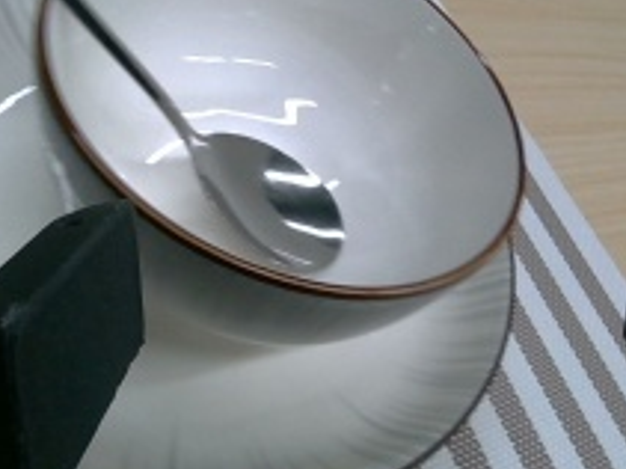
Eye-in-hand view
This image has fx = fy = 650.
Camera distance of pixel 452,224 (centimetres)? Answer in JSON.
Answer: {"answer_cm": 16.6}
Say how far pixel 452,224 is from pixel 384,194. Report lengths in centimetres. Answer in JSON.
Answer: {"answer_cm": 2.9}
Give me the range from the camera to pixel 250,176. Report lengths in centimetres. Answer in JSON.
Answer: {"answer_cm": 18.3}
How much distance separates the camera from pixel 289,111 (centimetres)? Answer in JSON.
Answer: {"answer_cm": 18.9}
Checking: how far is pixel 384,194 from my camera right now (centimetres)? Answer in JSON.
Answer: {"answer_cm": 18.9}
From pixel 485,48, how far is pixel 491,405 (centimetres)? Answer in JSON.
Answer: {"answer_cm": 19.1}
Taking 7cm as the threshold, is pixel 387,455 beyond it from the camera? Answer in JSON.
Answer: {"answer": true}
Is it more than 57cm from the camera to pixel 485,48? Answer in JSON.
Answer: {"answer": false}
